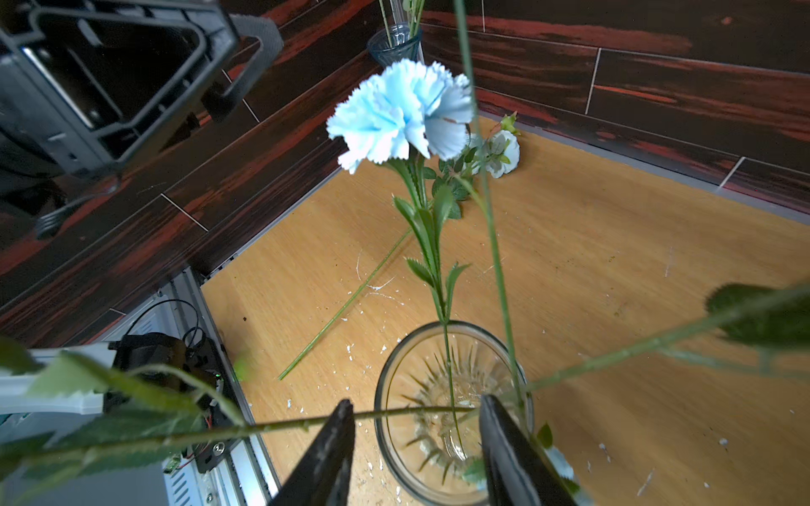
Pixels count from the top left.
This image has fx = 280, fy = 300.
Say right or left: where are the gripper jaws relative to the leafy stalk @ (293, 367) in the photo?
right

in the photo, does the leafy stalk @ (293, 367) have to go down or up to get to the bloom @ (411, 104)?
up

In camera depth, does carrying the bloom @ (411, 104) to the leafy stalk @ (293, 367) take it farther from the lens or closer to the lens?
farther

